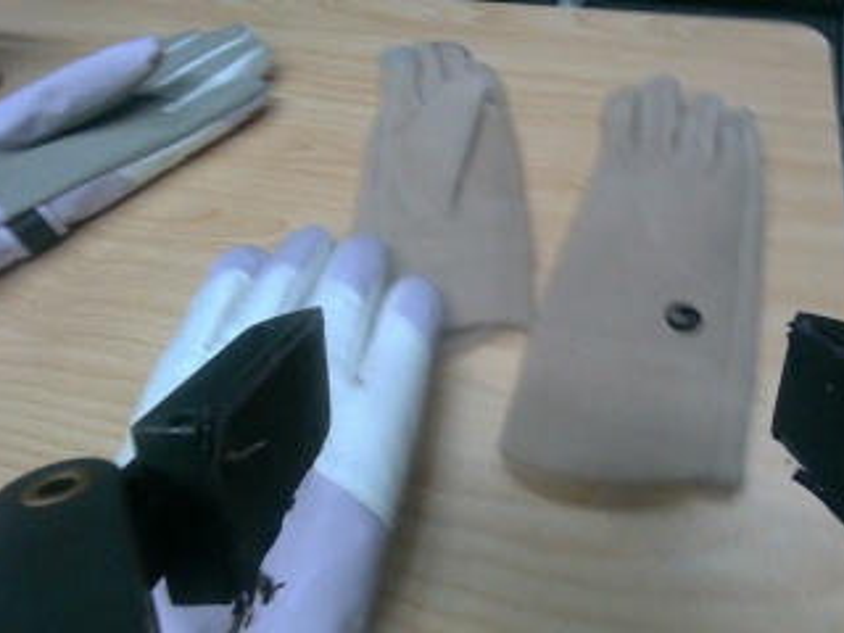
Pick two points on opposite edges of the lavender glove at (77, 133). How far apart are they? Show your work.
Real size ≈ 7.3 cm
Opposite edges: (44, 77), (117, 199)
Apparent size = √((117 − 44)² + (199 − 77)²) = 142 px
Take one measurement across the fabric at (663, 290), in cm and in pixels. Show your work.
Real size ≈ 8.8 cm
Opposite edges: (559, 260), (759, 318)
Apparent size = √((759 − 559)² + (318 − 260)²) = 208 px
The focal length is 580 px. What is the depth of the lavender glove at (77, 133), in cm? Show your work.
Distance from the camera = focal length × real size ÷ apparent size = 580 × 7.3 ÷ 142 = 29.8 cm
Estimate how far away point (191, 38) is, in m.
0.38
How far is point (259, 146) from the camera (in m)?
0.34
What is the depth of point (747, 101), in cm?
33.6
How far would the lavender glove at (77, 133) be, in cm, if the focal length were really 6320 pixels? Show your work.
Distance from the camera = focal length × real size ÷ apparent size = 6320 × 7.3 ÷ 142 = 324.9 cm
